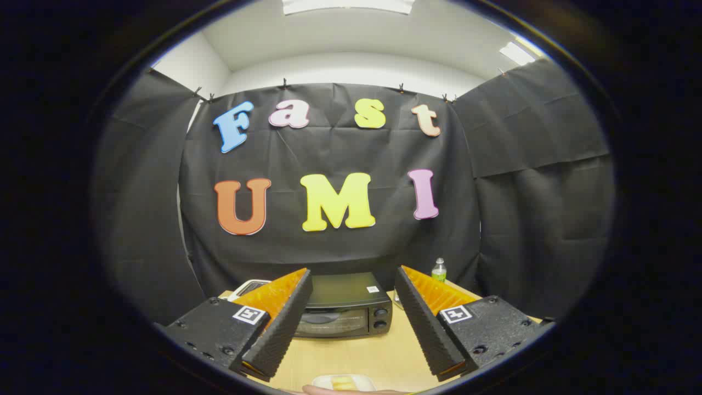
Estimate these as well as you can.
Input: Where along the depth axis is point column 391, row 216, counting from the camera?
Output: 86.0 cm
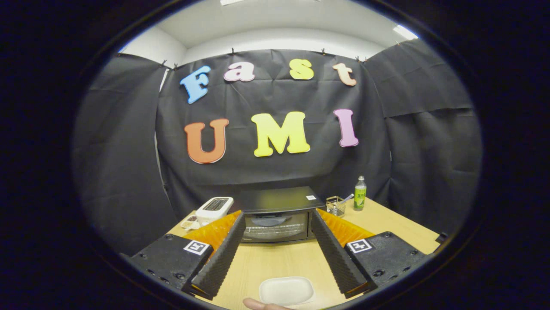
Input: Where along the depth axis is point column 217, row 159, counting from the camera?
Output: 80.5 cm
